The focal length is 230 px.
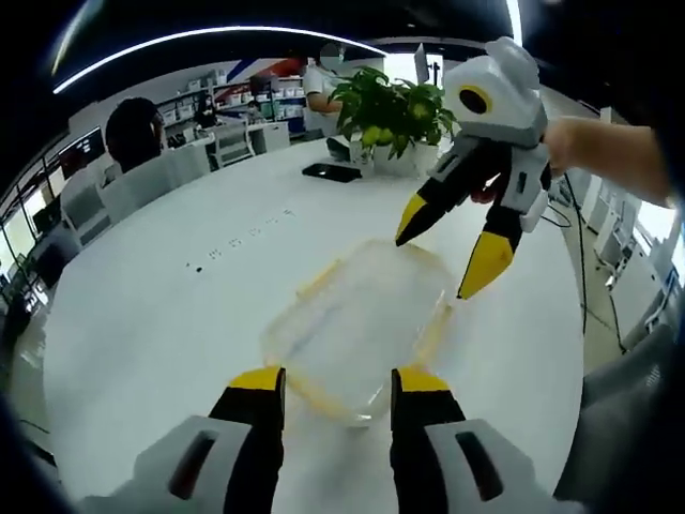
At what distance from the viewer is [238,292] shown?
280 millimetres

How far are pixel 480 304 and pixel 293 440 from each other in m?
0.269

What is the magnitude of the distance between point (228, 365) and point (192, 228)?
1.160 ft

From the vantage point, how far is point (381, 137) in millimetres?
482

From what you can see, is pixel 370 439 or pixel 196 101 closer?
pixel 370 439

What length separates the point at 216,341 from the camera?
22.3 centimetres

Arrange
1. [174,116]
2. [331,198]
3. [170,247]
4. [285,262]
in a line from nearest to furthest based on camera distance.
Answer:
[285,262], [170,247], [331,198], [174,116]

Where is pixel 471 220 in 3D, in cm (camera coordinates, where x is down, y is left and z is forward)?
(-9.9, -28.9, 42.5)

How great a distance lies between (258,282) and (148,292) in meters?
0.211

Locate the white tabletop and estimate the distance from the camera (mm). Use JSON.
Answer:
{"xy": [161, 321], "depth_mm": 237}

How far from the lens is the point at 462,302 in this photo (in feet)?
0.853

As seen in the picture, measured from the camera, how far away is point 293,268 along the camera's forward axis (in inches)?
12.41

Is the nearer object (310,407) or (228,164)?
(310,407)

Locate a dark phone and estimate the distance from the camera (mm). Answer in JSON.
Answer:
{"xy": [330, 171], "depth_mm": 608}

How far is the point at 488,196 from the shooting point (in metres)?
0.174

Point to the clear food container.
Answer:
(359, 327)

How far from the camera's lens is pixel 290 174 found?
0.636m

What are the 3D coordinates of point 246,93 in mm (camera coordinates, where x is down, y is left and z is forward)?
(-3736, 1996, 3552)

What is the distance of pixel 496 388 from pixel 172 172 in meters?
1.078

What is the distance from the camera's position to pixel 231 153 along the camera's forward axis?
2.461m

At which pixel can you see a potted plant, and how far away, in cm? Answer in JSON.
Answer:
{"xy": [385, 112], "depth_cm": 46.7}
